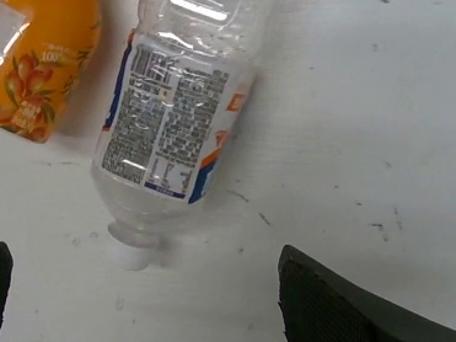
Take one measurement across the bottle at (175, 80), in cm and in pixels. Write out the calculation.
True span ≈ 6.3 cm
Opposite edges: (122, 64), (244, 103)
Apparent span = √((244 − 122)² + (103 − 64)²) = 128 px
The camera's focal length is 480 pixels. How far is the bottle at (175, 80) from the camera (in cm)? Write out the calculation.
Distance from the camera = focal length × true span ÷ apparent span = 480 × 6.3 ÷ 128 = 23.6 cm
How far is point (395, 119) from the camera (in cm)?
27.1
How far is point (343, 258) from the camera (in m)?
0.300
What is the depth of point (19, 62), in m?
0.243
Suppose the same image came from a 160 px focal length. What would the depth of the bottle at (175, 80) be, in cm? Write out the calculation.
Distance from the camera = focal length × true span ÷ apparent span = 160 × 6.3 ÷ 128 = 7.9 cm
